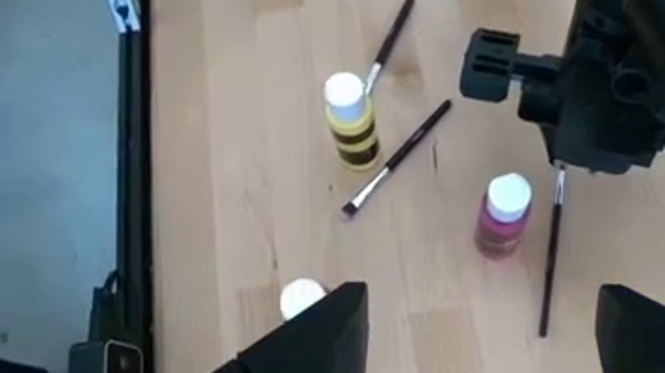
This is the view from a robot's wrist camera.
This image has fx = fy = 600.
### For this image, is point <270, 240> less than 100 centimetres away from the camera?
yes

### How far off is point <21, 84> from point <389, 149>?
143.8 centimetres

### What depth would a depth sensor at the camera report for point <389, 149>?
50.3 centimetres

